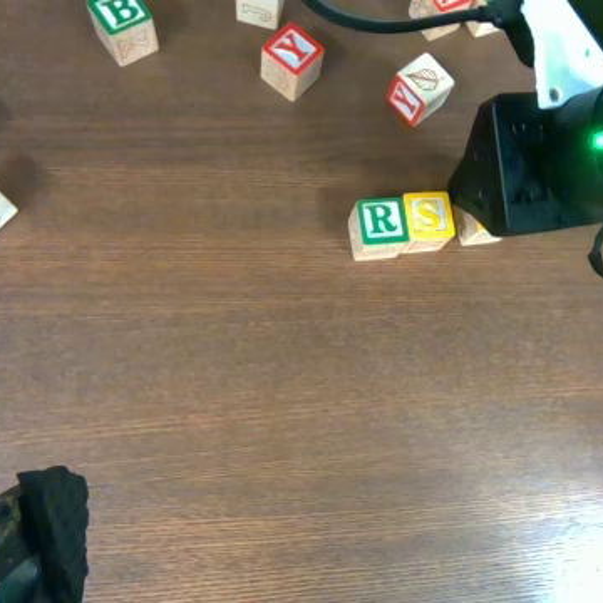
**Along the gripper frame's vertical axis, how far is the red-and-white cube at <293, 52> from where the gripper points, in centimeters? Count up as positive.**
6.3

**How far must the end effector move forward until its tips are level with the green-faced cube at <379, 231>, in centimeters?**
25.0

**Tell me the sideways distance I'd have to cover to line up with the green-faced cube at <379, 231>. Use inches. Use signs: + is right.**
0.6

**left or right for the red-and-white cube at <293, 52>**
left

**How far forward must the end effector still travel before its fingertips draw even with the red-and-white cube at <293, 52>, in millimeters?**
320

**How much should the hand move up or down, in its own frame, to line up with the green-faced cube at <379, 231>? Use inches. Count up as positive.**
-1.5

